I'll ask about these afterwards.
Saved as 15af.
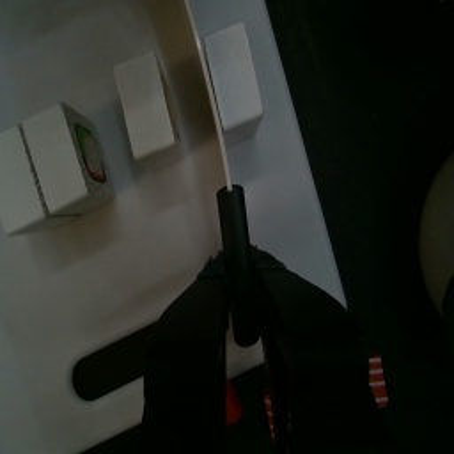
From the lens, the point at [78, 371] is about 162 mm away.
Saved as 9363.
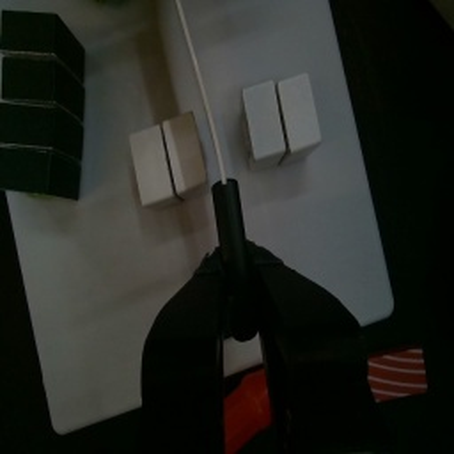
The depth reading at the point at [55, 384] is 196 mm.
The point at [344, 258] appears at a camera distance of 202 mm.
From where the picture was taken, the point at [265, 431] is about 196 mm away.
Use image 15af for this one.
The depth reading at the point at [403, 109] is 170 mm.
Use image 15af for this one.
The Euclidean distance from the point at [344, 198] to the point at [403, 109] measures 55 mm.
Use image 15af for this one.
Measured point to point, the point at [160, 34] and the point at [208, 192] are 75 mm apart.
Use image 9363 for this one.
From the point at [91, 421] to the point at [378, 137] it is 261 mm.
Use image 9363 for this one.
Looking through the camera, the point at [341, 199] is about 204 mm away.
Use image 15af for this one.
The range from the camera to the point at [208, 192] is 164 mm.
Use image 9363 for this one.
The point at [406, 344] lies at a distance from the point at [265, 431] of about 114 mm.
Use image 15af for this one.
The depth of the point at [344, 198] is 168 mm.
